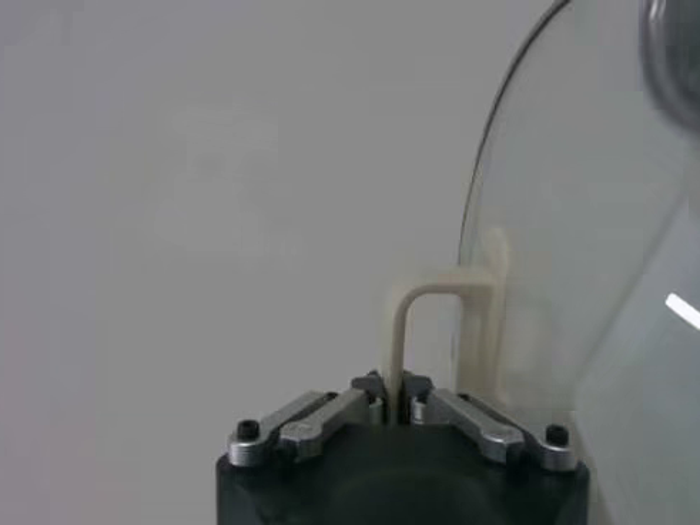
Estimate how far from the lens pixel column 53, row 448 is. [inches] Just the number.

27.2

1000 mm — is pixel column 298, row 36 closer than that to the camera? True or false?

true

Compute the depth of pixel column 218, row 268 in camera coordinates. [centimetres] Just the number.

60.6

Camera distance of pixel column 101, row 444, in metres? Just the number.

0.688

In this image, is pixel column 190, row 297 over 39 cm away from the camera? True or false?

true

